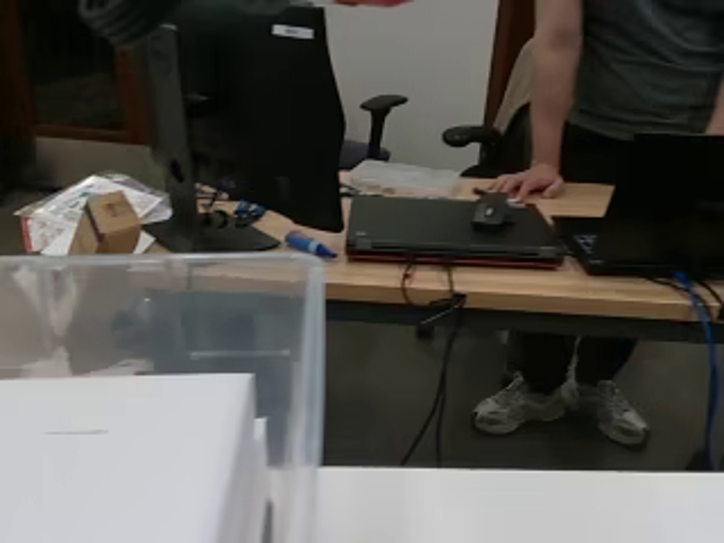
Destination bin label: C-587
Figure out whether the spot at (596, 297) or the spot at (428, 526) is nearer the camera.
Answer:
the spot at (428, 526)
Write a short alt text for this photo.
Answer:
A person stands behind a cluttered wooden desk with computer equipment, seen past a clear plastic bin.
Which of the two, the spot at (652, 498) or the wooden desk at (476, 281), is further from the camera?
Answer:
That would be the wooden desk at (476, 281).
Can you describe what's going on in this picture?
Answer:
A person in a dark grey shirt stands behind a wooden desk with one hand resting on it, their head out of view. On the desk are a monitor, computers, a mouse, a blue marker, a small cardboard box and some plastic packaging. In the foreground there is a clear plastic container and a white box-like object.
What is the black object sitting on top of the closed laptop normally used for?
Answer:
Moving a computer's pointer and clicking
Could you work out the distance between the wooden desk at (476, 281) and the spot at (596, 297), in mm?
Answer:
My estimate is 178mm.
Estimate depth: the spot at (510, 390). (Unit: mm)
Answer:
The depth is 1973mm.
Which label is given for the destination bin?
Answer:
The destination bin is labelled C-587.
